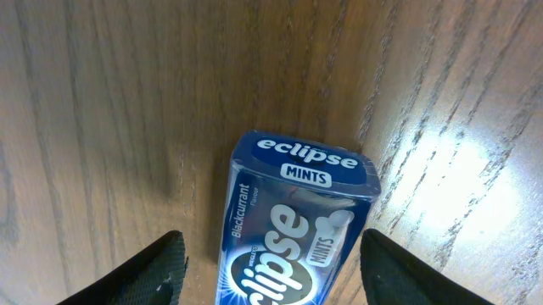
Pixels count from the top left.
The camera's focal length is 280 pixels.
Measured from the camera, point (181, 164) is 101 millimetres away.
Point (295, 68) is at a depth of 77 millimetres.
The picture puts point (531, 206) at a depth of 83 millimetres.
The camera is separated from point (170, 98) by 88 millimetres.
